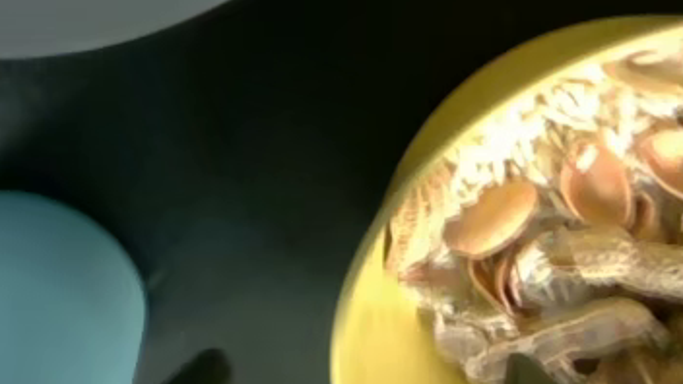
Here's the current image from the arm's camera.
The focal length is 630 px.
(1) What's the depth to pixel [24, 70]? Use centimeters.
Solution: 13.6 cm
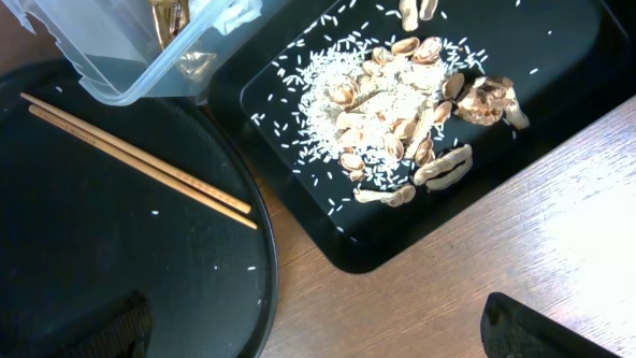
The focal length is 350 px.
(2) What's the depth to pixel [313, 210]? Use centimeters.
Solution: 29.4 cm
